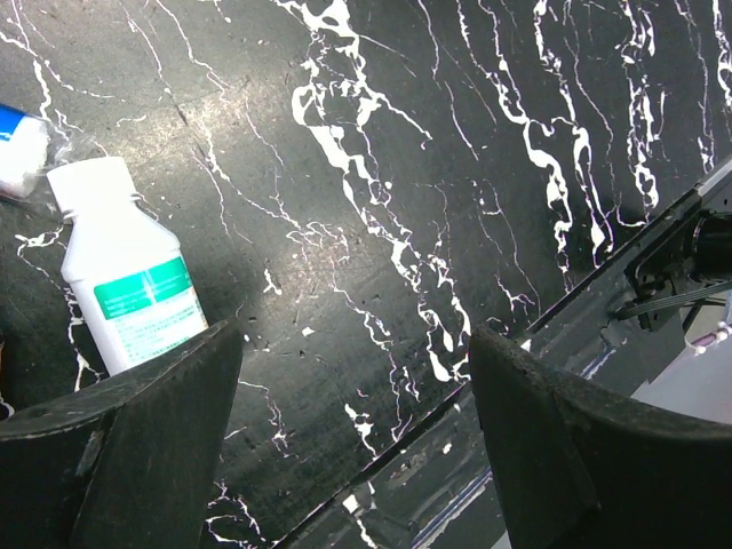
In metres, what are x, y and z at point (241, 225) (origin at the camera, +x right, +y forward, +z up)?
(-0.060, 0.232, 0.027)

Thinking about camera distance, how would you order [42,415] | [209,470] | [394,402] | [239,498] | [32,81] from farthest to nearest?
[394,402], [239,498], [32,81], [209,470], [42,415]

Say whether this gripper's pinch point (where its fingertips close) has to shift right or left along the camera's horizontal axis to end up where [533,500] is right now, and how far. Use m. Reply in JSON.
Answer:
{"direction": "right", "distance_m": 0.039}

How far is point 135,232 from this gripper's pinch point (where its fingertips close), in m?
0.097

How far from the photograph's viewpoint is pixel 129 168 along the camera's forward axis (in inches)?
8.12

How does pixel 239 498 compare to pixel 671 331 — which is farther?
pixel 671 331

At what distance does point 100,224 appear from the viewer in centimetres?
17.2

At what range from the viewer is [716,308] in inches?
17.71

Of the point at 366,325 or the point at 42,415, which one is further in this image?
the point at 366,325

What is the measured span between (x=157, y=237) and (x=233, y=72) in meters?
0.098

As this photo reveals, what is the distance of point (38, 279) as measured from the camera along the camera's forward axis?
19.4cm

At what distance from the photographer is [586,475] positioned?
7.2 cm

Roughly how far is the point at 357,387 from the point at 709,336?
1.303 feet

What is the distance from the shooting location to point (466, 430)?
31.5 centimetres

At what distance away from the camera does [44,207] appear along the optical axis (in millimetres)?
192

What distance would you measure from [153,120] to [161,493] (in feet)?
0.577

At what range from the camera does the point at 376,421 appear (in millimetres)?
279

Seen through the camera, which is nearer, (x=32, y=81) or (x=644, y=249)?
(x=32, y=81)

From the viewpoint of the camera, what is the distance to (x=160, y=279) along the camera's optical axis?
0.581 feet

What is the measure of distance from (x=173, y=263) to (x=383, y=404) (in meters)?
0.158

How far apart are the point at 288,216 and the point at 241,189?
0.028 m

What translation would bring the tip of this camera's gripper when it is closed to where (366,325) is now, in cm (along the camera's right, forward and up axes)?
(0.7, 12.0, -1.0)

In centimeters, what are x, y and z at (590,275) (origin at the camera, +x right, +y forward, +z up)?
(18.9, 36.2, 0.2)

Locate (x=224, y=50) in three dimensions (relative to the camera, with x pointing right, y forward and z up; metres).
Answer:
(-0.066, 0.220, 0.112)

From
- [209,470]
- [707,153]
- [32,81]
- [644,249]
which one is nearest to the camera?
[209,470]

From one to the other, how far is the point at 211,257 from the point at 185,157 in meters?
0.050

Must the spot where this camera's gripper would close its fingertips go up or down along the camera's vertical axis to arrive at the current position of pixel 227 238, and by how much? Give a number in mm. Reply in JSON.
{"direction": "up", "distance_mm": 39}
